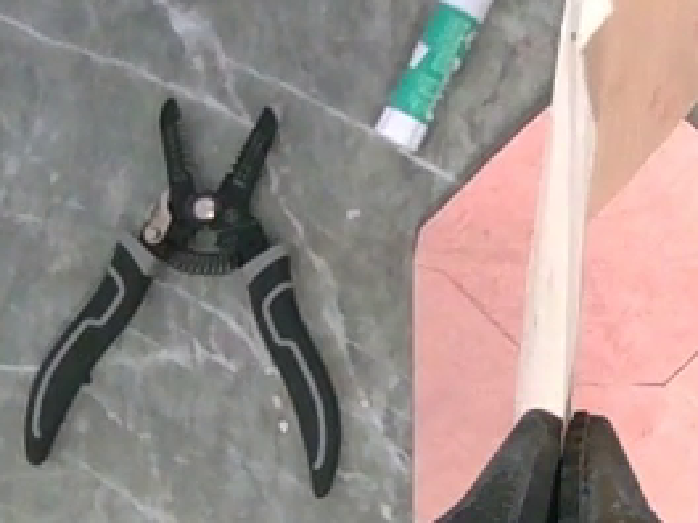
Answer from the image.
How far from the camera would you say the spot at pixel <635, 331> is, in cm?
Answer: Around 45.9 cm.
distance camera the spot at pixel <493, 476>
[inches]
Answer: Around 4.4 in.
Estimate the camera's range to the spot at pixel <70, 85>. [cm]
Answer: Around 53.1 cm.
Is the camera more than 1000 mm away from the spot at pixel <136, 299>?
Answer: Nope.
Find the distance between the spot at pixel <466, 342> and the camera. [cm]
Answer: Around 47.7 cm.
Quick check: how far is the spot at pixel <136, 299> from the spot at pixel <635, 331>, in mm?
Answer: Around 210 mm.
